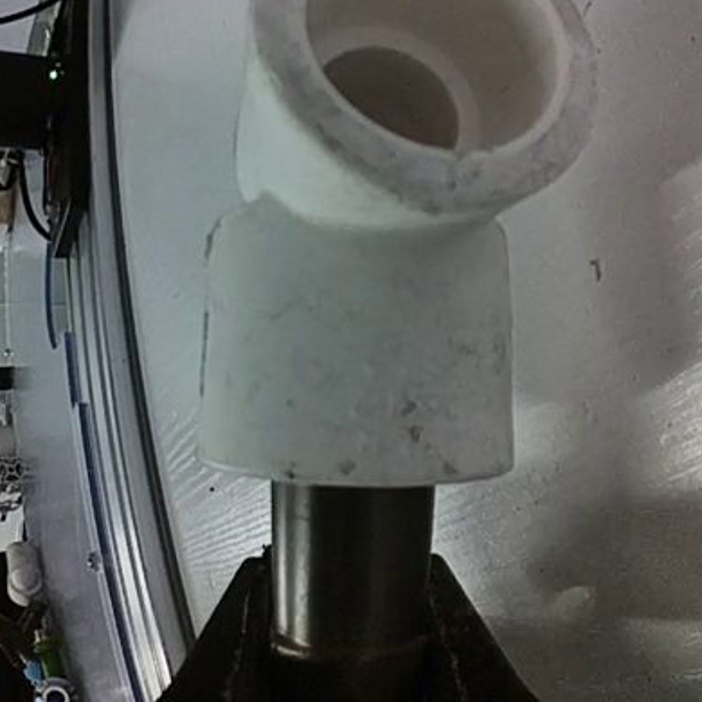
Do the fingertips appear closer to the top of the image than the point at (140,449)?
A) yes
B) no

B)

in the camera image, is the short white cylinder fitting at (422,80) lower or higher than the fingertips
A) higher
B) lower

A)

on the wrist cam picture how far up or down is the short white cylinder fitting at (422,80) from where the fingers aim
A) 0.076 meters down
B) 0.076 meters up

B)

